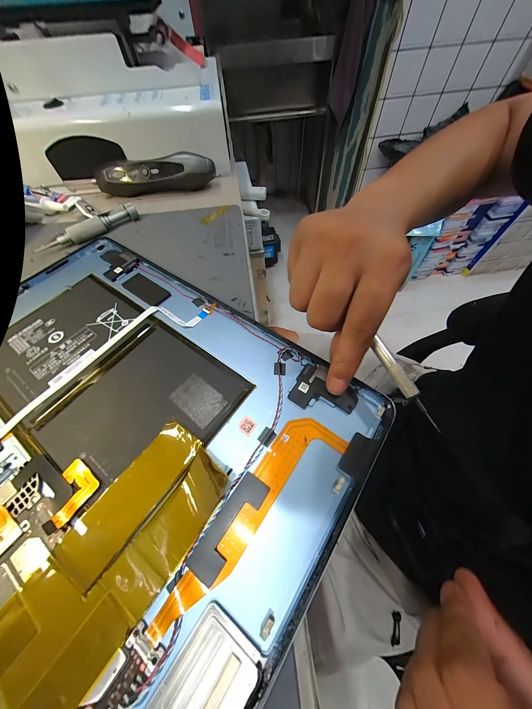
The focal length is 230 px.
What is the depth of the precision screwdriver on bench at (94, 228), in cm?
24.9
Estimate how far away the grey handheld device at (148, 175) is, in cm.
28.8
